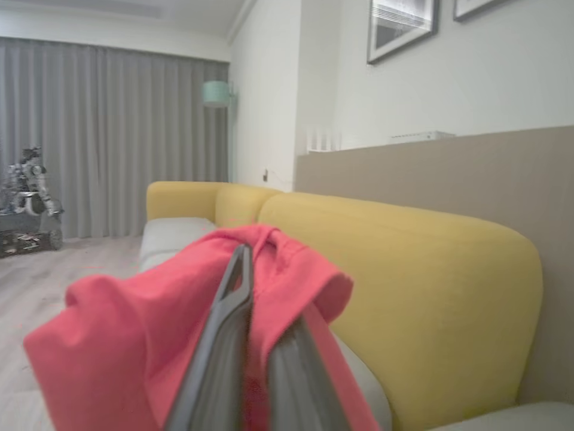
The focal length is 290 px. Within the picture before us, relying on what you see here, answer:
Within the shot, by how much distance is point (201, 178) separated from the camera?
3.546 meters

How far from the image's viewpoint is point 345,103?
73.03 inches

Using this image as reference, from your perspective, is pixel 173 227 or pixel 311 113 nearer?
pixel 311 113

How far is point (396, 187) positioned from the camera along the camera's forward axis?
3.695ft

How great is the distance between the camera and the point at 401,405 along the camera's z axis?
640mm

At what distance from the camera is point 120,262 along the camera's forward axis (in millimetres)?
2295

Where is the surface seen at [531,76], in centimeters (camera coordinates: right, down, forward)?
(74.1, -42.1, 95.7)

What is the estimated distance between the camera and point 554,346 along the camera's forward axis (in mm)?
673

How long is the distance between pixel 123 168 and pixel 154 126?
0.611m

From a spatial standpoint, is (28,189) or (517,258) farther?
(28,189)

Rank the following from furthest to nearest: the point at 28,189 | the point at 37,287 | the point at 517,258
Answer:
1. the point at 28,189
2. the point at 37,287
3. the point at 517,258

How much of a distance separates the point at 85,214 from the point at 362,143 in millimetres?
3042

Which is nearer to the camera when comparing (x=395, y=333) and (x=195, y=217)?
(x=395, y=333)

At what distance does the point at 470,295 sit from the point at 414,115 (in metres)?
1.022

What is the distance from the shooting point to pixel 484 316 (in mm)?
592

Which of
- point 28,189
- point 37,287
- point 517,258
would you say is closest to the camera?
point 517,258

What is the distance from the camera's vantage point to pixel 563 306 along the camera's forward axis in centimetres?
66.3

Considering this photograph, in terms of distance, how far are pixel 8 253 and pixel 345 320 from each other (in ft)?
9.667

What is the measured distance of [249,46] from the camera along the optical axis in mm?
2753

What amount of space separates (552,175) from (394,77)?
98.0 centimetres

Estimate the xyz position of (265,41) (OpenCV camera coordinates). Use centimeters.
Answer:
(-16.9, -136.5, 232.6)

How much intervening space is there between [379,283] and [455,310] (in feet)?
0.550

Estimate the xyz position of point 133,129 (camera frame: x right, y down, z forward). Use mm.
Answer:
(-1748, -995, 3185)
